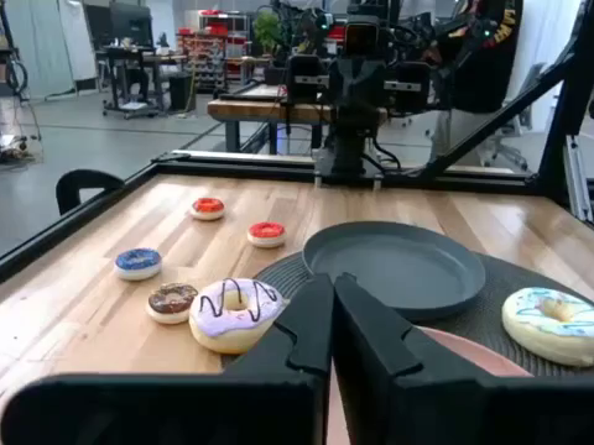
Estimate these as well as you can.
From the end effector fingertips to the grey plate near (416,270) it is thirty-seven centimetres.
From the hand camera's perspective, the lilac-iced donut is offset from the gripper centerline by thirteen centimetres down.
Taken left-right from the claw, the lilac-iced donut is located seven centimetres to the left.
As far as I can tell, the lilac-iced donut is thirty-four centimetres from the camera.
